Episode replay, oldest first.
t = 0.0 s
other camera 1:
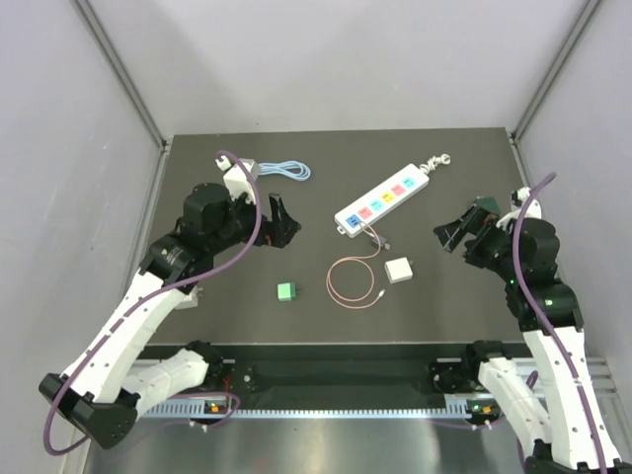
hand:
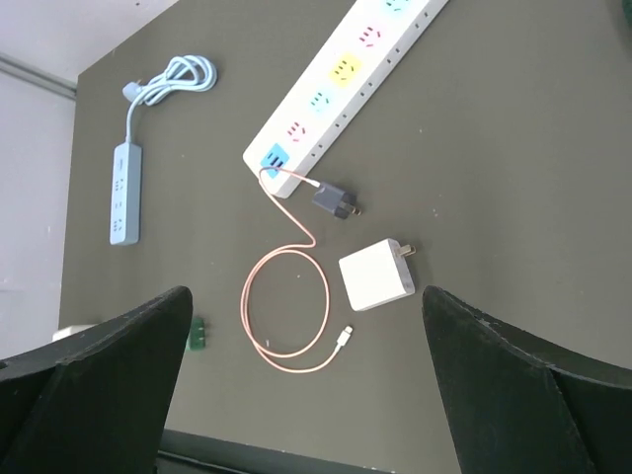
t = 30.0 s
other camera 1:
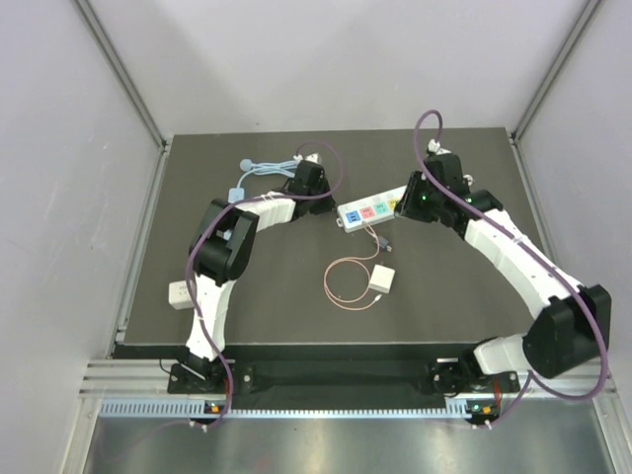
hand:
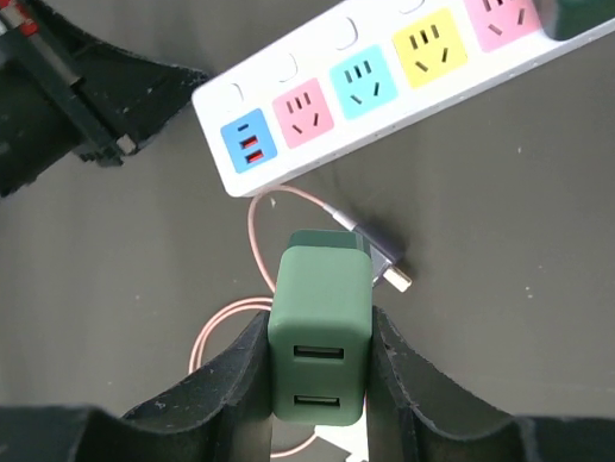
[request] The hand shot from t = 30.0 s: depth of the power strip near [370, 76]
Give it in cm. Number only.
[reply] 27.5
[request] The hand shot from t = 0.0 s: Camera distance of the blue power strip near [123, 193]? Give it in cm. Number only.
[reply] 63.6
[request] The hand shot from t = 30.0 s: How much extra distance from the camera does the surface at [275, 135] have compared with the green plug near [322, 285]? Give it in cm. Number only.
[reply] 17.8
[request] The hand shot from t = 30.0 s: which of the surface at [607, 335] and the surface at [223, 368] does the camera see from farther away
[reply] surface at [607, 335]
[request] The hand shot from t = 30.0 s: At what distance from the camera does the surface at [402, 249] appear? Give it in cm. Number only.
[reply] 30.7
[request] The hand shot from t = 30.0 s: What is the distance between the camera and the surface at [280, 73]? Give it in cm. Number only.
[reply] 29.7
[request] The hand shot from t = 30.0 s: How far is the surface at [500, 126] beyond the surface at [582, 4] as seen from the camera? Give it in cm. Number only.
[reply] 8.9
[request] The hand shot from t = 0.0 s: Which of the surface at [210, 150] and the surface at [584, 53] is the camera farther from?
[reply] surface at [210, 150]
